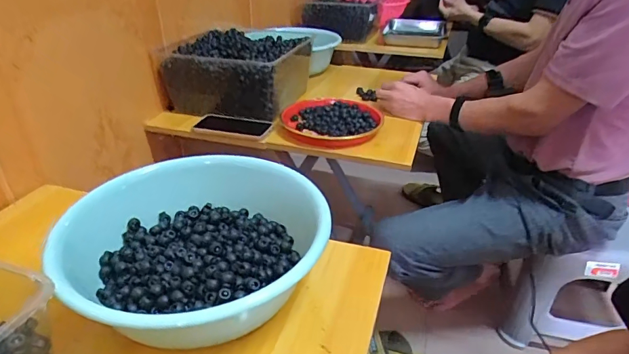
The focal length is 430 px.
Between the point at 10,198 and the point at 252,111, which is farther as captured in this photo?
the point at 252,111

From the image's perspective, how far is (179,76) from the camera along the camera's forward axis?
3.040 ft

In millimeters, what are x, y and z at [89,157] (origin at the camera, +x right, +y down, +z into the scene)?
(-428, -37, 814)

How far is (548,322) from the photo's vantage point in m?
0.98

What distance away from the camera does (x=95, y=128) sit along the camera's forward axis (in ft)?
2.69

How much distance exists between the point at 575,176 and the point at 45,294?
0.85 metres

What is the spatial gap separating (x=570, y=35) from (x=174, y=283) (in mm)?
729

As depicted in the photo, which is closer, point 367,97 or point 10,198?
point 10,198

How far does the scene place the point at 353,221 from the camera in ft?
4.87

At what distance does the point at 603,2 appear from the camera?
2.194ft

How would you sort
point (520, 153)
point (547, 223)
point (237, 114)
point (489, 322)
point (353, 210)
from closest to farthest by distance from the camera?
point (547, 223), point (520, 153), point (237, 114), point (489, 322), point (353, 210)

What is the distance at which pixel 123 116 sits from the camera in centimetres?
88.1

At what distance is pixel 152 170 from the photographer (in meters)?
0.58

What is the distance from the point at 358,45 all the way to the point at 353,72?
0.32 m

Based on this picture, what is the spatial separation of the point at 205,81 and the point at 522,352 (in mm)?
968

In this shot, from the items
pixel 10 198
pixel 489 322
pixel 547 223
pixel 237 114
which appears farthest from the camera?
pixel 489 322

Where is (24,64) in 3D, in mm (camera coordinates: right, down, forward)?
(-455, -177, 669)

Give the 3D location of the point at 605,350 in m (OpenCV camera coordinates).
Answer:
(0.219, 0.131, 0.321)

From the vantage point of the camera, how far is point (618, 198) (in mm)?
814

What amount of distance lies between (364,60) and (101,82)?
1006 millimetres

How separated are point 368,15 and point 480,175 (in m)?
0.79

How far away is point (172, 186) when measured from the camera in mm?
597

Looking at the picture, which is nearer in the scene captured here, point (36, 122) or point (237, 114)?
point (36, 122)
